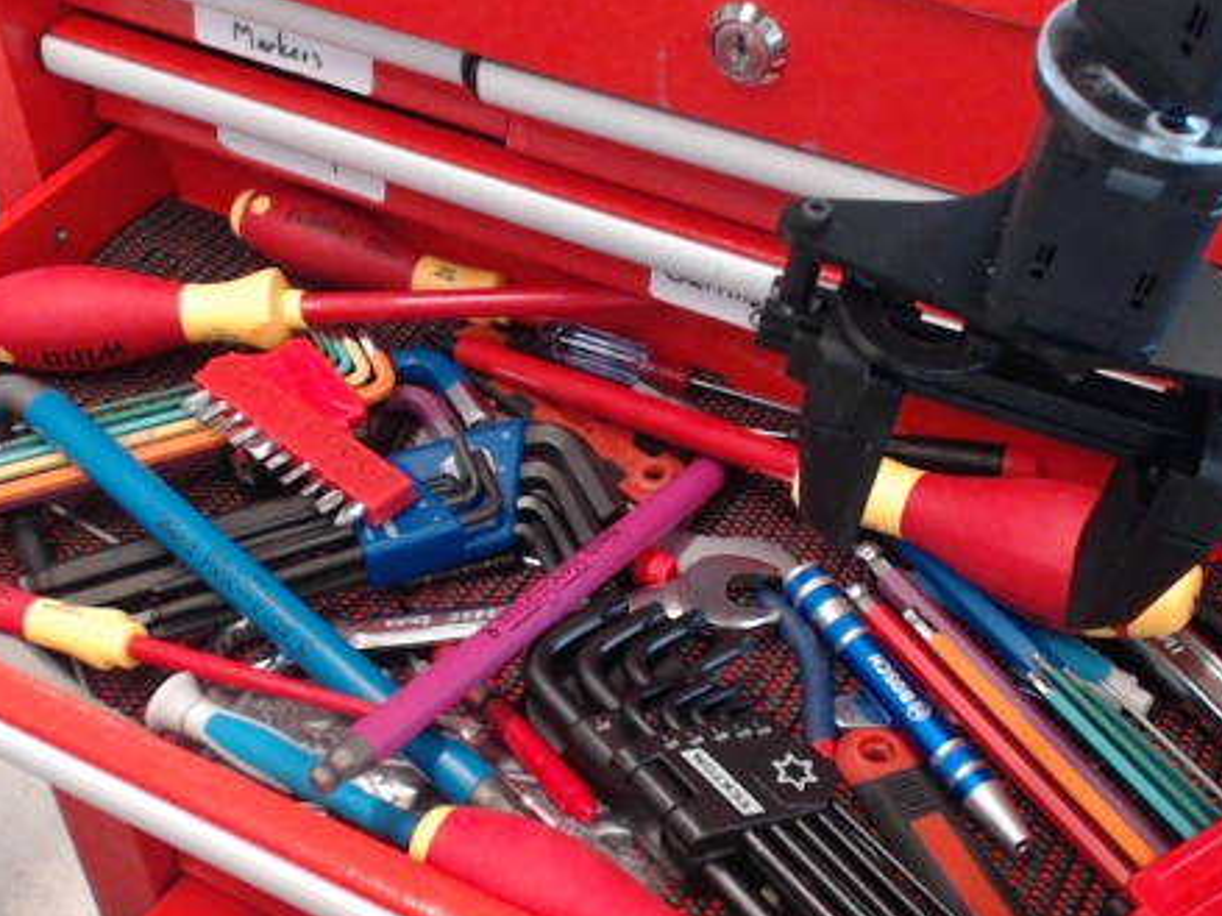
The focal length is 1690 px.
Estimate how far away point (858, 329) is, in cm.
29.0
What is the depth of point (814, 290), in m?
0.295
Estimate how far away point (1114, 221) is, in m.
0.255
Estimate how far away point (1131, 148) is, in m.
0.236
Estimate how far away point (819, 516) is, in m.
0.319
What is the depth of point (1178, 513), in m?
0.291
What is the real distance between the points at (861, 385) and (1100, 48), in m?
0.070
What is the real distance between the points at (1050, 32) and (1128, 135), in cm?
2.4
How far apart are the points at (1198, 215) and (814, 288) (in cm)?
6.9
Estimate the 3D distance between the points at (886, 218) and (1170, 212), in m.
0.052
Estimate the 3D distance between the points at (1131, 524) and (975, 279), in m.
0.061
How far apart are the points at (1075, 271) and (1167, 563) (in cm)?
6.4
